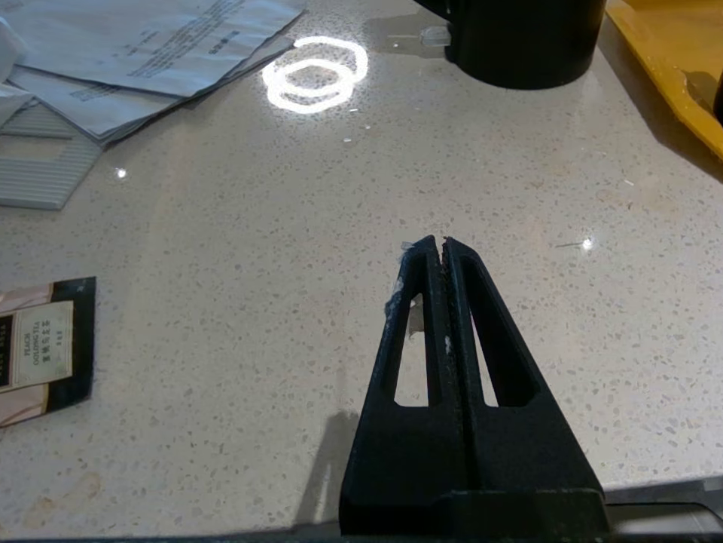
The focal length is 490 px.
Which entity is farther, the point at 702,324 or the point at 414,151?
the point at 414,151

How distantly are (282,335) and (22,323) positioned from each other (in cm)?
15.7

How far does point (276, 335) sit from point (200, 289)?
0.064 metres

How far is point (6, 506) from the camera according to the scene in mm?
249

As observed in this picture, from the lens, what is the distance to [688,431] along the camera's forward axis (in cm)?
23.7

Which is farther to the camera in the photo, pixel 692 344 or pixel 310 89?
pixel 310 89

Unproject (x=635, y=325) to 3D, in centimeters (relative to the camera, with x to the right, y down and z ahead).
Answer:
(16.1, 3.2, 27.5)

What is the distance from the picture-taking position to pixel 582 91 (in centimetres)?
41.5

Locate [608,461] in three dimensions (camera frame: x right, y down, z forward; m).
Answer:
(0.123, 0.094, 0.233)

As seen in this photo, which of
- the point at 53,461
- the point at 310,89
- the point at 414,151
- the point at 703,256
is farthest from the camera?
the point at 310,89

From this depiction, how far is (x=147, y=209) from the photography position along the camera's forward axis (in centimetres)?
36.7

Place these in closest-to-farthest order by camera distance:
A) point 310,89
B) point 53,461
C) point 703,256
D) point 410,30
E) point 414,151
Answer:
point 53,461, point 703,256, point 414,151, point 310,89, point 410,30

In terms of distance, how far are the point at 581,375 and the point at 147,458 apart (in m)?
0.234

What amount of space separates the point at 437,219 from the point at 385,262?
5.1 cm

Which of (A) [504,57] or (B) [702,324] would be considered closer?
(B) [702,324]

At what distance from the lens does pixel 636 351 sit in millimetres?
265

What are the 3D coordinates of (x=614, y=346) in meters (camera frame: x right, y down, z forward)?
(0.145, 0.043, 0.268)

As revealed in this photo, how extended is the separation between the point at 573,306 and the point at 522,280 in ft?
0.112

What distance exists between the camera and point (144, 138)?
41.7cm

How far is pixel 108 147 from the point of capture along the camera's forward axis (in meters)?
0.415

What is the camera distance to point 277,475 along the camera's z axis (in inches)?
9.67

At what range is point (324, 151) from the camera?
389 mm

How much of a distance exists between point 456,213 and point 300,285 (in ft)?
0.390
